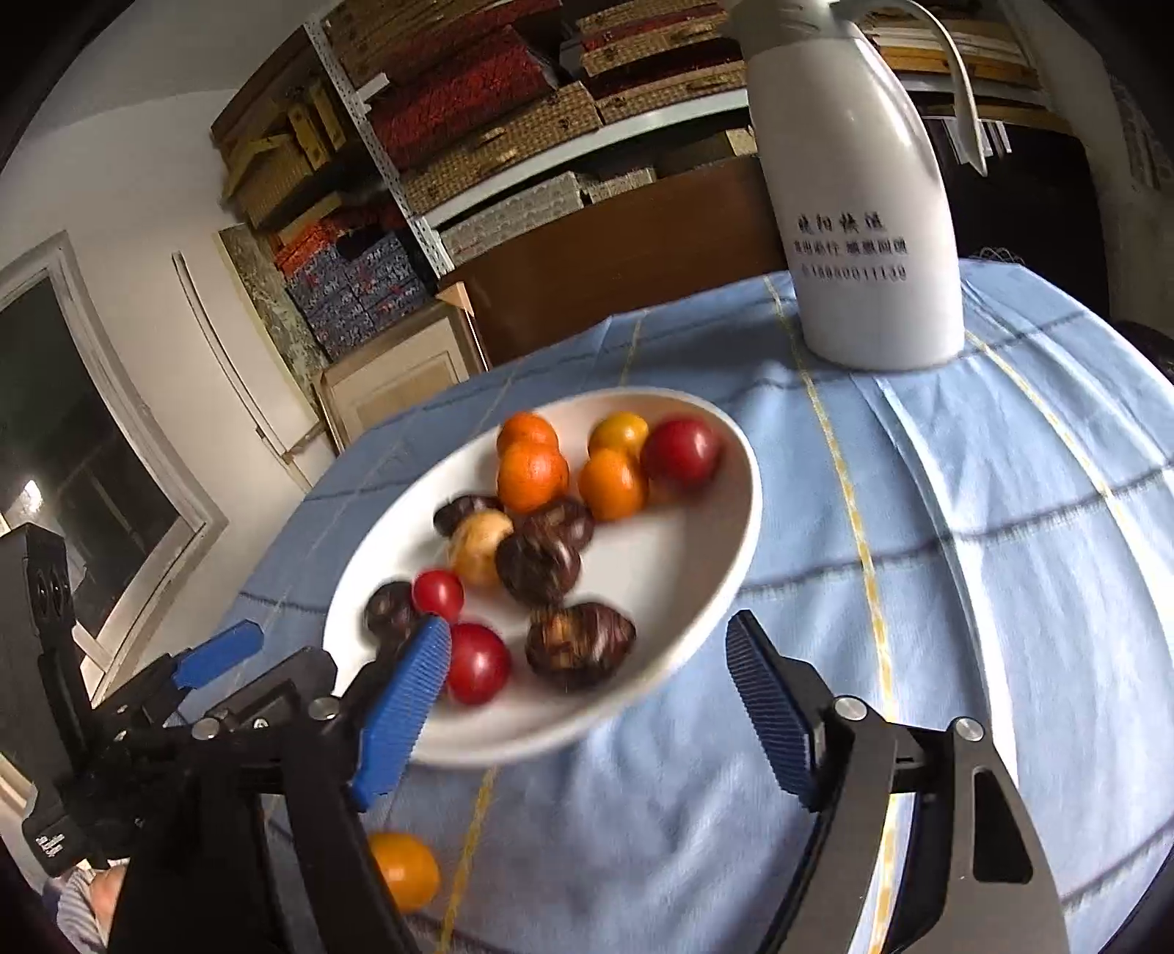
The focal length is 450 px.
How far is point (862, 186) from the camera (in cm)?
18.5
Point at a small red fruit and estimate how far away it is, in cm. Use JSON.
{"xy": [439, 593], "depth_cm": 22.2}
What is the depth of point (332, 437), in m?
1.411
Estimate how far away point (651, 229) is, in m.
0.923
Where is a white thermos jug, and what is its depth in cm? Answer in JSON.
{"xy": [859, 191], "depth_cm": 18.8}
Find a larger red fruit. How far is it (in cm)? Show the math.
Location: (681, 452)
Endpoints: (648, 436), (718, 467)
Apparent size = √((718 − 648)² + (467 − 436)²) = 77 px
Physical size ≈ 3.7 cm
Depth = focal length × physical size ÷ apparent size = 450 × 3.7 ÷ 77 = 21.6 cm
